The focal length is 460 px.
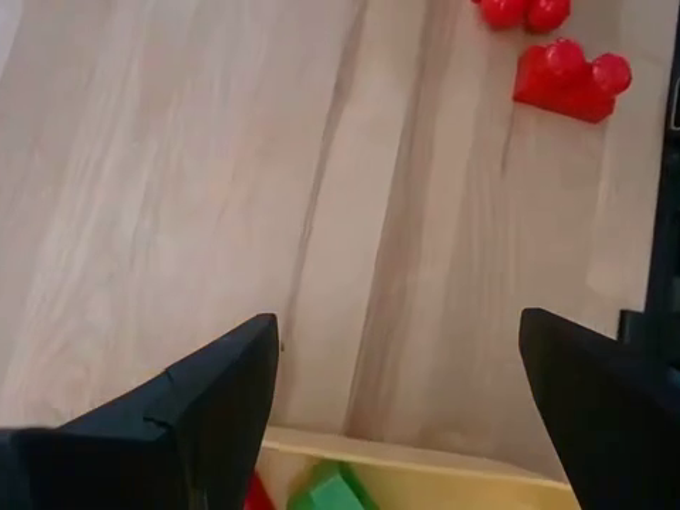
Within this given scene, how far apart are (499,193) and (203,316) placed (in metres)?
0.199

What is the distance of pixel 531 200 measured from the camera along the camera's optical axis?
0.976 ft

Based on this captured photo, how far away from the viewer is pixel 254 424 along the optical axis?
8.9 centimetres

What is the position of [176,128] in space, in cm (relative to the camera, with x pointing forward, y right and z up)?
(27.5, -9.7, 7.5)

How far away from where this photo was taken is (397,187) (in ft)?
0.942

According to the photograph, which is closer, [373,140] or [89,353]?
[89,353]

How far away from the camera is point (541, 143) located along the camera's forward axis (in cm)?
30.3

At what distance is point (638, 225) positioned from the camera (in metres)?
0.305

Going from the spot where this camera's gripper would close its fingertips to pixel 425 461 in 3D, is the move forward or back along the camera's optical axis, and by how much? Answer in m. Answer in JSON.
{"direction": "forward", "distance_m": 0.101}

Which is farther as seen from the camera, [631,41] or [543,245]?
[631,41]

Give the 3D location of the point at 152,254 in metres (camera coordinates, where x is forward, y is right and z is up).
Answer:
(0.265, -0.107, 0.000)

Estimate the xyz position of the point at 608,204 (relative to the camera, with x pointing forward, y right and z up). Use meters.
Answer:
(0.304, 0.181, 0.034)

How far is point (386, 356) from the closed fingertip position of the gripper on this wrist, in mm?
170

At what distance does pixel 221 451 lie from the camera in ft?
0.241

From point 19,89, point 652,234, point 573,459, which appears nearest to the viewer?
point 573,459

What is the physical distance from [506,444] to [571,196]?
0.544 ft

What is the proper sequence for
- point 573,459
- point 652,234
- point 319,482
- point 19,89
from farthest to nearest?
point 652,234 > point 19,89 > point 319,482 > point 573,459

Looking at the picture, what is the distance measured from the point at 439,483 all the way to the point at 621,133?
262 mm

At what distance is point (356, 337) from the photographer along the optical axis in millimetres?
273

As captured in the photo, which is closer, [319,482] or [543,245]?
[319,482]

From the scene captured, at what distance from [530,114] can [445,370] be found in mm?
179

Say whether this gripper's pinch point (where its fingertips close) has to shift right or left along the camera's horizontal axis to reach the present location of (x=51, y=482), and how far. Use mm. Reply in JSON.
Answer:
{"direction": "left", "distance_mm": 37}

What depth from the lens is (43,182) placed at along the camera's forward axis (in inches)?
10.31

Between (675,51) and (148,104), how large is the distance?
0.365 metres

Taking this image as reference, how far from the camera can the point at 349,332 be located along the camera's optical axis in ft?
0.896

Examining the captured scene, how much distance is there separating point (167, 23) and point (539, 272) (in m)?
0.279

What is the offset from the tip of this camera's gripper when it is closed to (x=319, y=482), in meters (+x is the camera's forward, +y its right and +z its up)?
(0.130, -0.023, -0.099)
